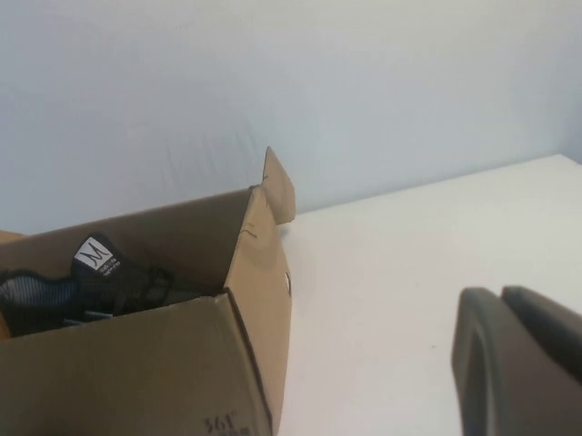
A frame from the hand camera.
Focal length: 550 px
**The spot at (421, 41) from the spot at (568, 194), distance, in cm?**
25.7 cm

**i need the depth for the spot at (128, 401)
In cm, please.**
38.6 cm

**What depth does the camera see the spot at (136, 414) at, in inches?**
15.4 in

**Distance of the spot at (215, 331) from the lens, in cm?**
36.1 cm

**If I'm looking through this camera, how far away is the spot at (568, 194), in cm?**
66.1 cm

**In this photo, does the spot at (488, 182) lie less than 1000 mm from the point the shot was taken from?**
Yes

